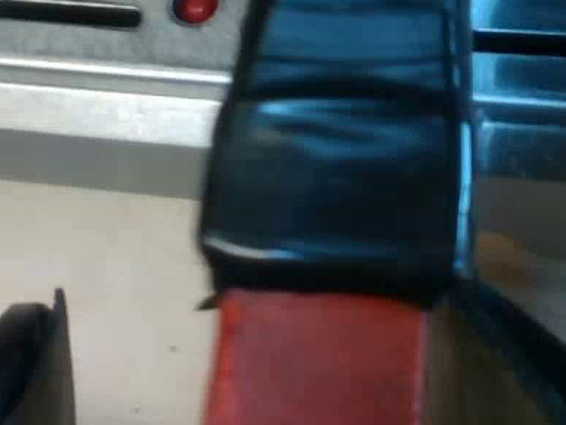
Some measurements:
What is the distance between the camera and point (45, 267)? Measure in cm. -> 25.0cm
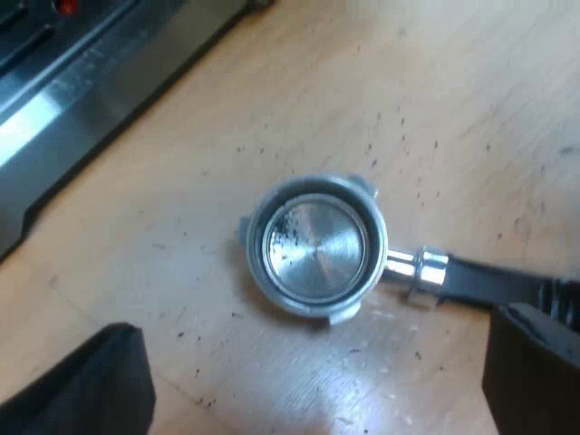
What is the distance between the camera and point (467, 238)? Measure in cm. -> 28.0cm
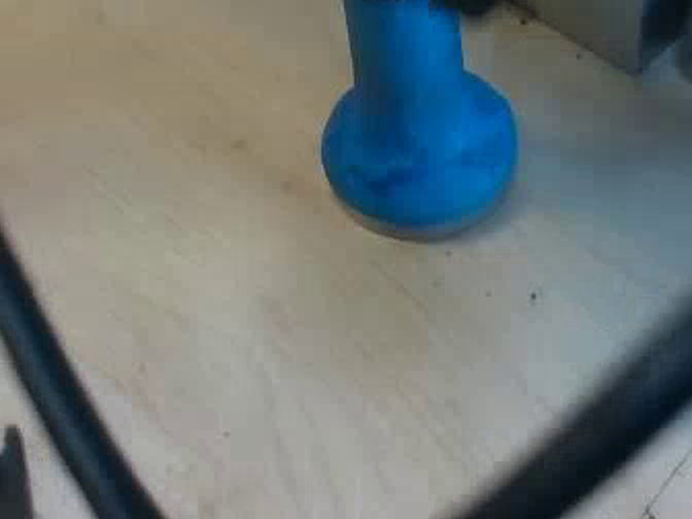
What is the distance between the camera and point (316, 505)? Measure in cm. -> 27.8cm
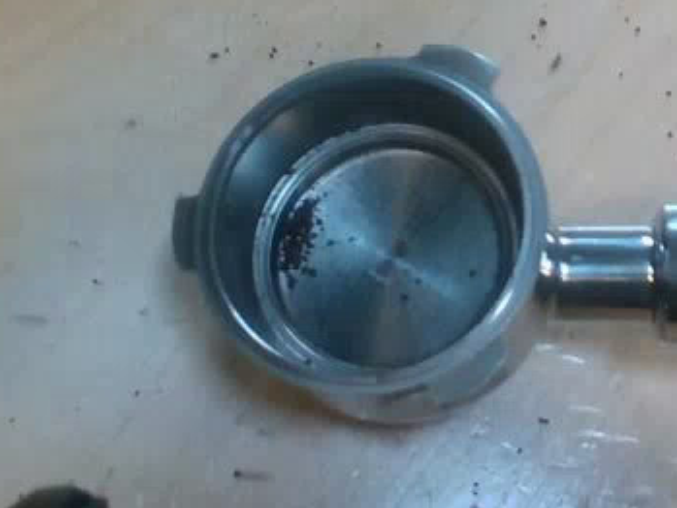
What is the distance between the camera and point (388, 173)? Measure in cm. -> 22.7cm
